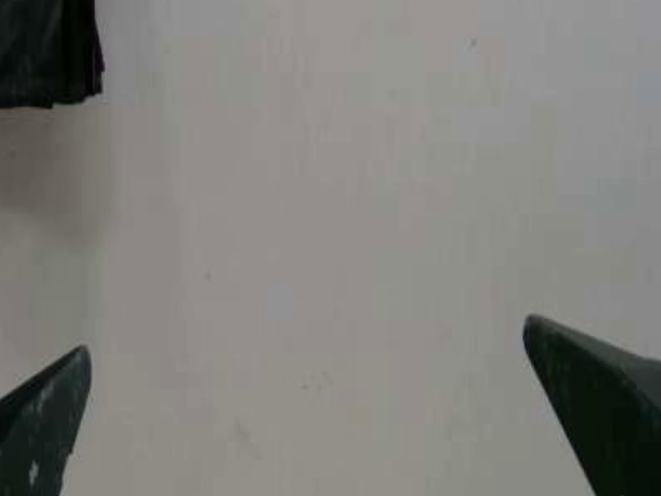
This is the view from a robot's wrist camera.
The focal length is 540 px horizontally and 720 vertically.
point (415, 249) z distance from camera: 50 cm
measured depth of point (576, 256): 52 cm
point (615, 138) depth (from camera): 50 cm
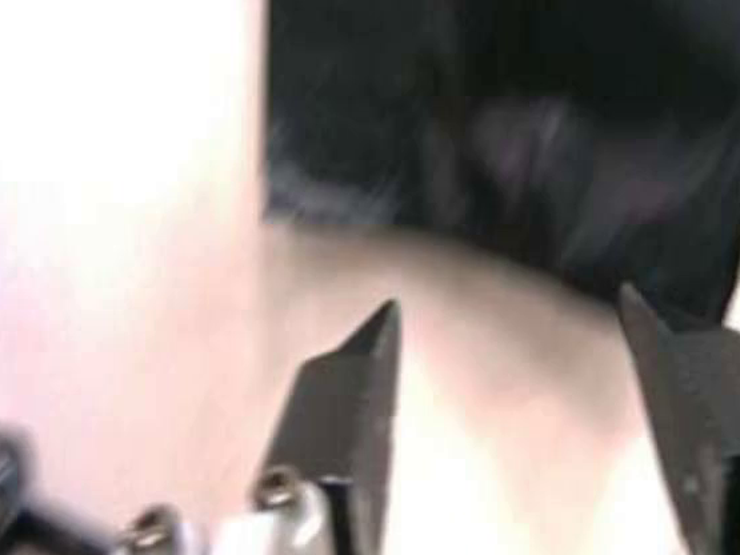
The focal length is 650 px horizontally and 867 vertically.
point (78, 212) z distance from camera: 64 cm
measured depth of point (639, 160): 33 cm
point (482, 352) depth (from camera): 49 cm
